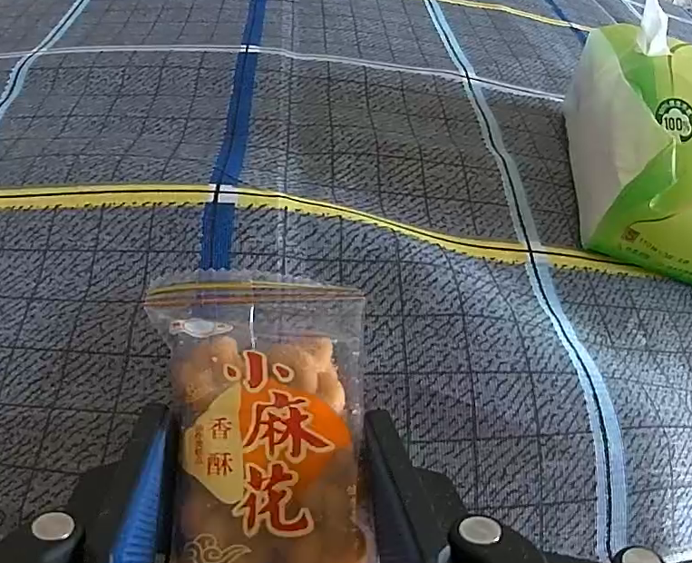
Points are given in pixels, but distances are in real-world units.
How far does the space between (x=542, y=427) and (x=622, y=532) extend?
0.036 meters

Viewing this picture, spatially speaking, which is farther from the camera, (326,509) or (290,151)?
(290,151)

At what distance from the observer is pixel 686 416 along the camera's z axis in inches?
5.71

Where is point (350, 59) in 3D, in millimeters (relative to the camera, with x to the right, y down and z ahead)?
(4, -103, 246)

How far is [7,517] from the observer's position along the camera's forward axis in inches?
3.99

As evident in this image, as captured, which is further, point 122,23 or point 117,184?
point 122,23

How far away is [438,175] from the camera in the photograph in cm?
19.8

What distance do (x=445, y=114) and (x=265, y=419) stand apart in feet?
0.539

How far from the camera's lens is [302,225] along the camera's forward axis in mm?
171

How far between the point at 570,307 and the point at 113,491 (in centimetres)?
14.0

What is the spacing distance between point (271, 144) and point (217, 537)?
5.56 inches

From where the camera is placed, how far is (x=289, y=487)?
9.9 cm

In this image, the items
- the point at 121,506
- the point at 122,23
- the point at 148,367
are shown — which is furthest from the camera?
the point at 122,23

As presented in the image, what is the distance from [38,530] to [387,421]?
6.8 cm

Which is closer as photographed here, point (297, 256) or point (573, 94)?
point (297, 256)

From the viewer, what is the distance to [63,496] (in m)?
0.108

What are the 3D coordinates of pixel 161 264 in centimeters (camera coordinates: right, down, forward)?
(-5.3, -0.5, 15.4)

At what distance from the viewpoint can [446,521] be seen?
8.1 cm

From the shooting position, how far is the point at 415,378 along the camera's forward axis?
0.464 feet

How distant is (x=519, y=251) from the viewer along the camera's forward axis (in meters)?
0.179

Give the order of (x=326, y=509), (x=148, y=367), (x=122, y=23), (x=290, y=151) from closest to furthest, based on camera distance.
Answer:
(x=326, y=509) < (x=148, y=367) < (x=290, y=151) < (x=122, y=23)

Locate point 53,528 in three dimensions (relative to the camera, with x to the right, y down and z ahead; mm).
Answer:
(-42, 37, 68)
